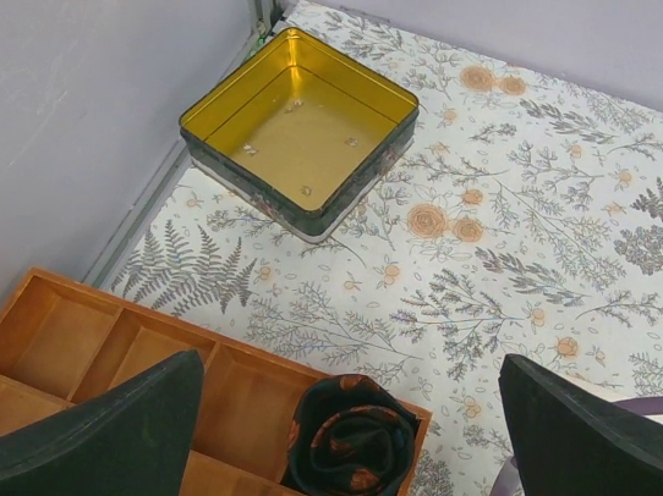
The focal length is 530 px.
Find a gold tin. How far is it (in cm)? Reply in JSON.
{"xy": [355, 183], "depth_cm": 48.5}
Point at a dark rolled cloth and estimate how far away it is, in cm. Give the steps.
Pixel: (351, 442)
Edge pixels: (295, 422), (411, 463)
Size in pixels = sqrt((411 - 295)**2 + (463 - 422)**2) = 123 px
True size ~ 8.5 cm
Depth = focal length * true size / size in pixels = 530 * 8.5 / 123 = 36.6 cm
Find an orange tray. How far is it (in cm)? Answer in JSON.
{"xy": [60, 342], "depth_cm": 44.3}
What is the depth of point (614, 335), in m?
0.472
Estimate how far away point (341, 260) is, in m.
0.494
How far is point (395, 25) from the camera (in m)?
0.622
